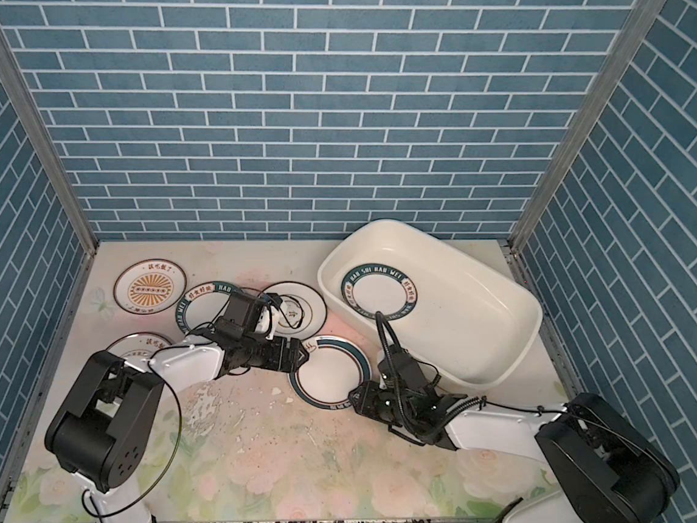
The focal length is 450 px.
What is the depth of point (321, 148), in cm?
105.0
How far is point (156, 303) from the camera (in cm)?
109.4
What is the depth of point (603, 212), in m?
0.94
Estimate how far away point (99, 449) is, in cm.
47.8
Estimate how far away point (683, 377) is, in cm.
75.3
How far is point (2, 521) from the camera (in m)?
0.81
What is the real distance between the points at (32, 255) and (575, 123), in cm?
123.9
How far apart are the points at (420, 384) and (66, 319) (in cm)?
87.7
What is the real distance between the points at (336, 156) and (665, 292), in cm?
68.9
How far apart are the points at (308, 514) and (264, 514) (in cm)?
7.7
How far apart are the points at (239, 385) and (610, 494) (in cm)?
67.0
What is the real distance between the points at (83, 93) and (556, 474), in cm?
104.5
